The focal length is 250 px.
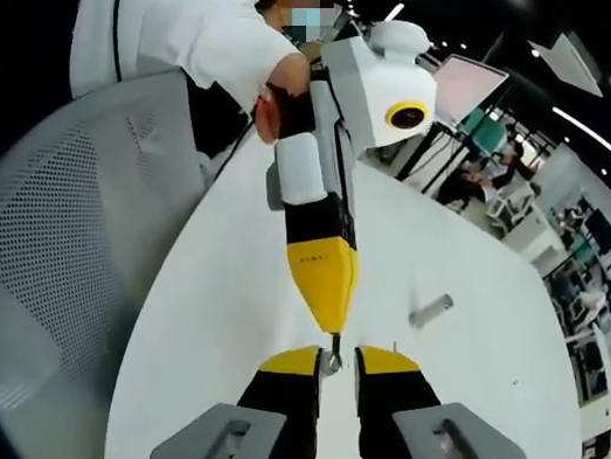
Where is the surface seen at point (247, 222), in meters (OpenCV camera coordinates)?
(-0.074, -0.009, 0.309)

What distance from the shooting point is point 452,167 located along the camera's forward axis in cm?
183.5

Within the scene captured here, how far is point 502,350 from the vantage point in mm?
316

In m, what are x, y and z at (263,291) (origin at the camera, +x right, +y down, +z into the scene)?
(-0.045, 0.065, 0.255)

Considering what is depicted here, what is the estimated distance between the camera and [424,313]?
0.906ft

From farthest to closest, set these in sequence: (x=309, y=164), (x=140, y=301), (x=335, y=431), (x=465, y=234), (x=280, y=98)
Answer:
(x=465, y=234), (x=140, y=301), (x=335, y=431), (x=280, y=98), (x=309, y=164)

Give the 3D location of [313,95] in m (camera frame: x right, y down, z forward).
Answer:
(0.003, -0.068, 0.113)

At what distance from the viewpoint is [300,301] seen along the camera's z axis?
263 millimetres

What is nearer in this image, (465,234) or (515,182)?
(465,234)

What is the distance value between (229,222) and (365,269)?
0.191 metres

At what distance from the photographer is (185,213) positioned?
0.286 m

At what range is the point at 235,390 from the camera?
0.576ft

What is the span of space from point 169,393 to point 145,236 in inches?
6.33

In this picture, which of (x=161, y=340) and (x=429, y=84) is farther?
(x=161, y=340)

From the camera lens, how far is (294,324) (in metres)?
0.242

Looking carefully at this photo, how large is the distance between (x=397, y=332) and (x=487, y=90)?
0.627 metres

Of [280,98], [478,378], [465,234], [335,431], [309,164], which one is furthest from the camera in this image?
[465,234]

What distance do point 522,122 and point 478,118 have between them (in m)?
0.385

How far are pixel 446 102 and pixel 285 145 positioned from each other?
0.703 m

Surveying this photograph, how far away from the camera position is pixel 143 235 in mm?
225

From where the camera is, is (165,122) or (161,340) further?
(165,122)

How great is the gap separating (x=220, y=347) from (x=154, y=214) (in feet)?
0.521

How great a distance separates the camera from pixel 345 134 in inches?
6.20
